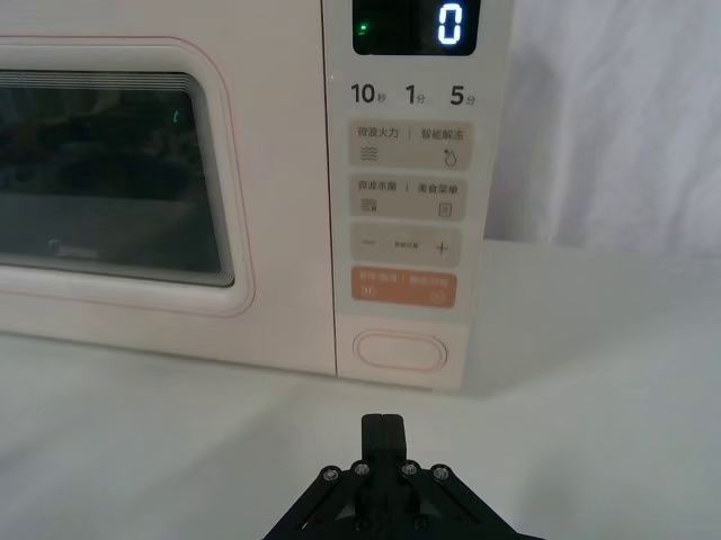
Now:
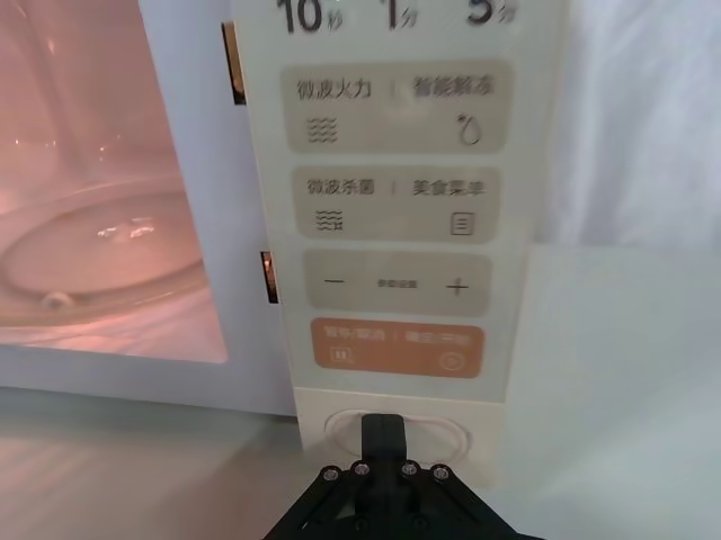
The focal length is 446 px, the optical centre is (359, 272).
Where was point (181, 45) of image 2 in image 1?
[295, 104]
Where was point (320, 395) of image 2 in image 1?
[352, 320]
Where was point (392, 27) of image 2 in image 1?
[411, 103]
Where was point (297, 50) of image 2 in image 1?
[359, 111]
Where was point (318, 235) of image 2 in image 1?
[361, 213]
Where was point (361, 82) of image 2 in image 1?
[392, 129]
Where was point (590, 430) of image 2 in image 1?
[536, 367]
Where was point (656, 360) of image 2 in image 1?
[591, 326]
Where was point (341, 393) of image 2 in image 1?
[366, 318]
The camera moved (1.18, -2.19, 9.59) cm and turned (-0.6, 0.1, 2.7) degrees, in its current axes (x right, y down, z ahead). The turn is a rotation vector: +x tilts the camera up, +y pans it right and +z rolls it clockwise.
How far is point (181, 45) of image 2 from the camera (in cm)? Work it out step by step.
In image 1: (295, 104)
Lens distortion: small
Corrected for the turn = (295, 104) rotated by (0.6, -0.1, -2.7) degrees = (286, 102)
Shift in x = 286 - 181 = 105 px
Pixels from centre = 286 - 359 = -73 px
Depth = (focal length * move right - pixels from centre * move ahead) / shift = (446 * 1.18 - (-73) * 9.59) / 105 = (526.28 - (-700.07)) / 105 = 1226.35 / 105 = 11.7 cm
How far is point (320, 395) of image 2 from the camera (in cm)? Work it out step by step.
In image 1: (352, 320)
Lens distortion: small
Corrected for the turn = (352, 320) rotated by (0.6, -0.1, -2.7) degrees = (353, 316)
Shift in y = 316 - 395 = -79 px
Pixels from centre = 316 - 272 = 44 px
Depth = (focal length * move down - pixels from centre * move ahead) / shift = (446 * (-2.19) - 44 * 9.59) / (-79) = (-976.74 - 421.96) / (-79) = -1398.7 / (-79) = 17.7 cm
